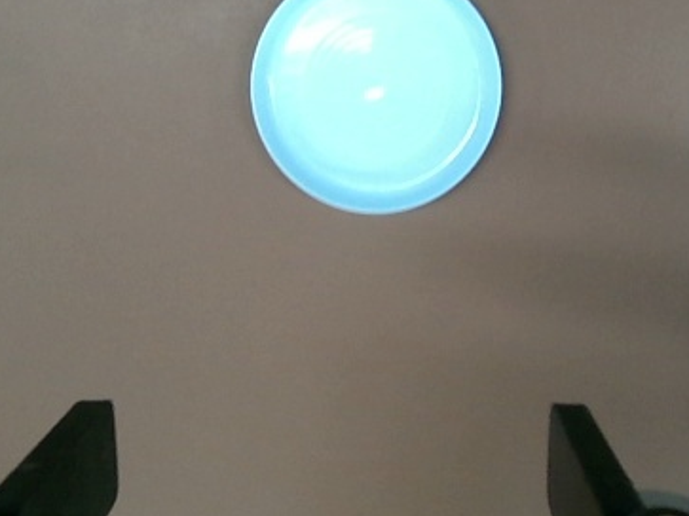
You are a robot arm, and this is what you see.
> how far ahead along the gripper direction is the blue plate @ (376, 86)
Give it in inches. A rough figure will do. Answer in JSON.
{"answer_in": 16}
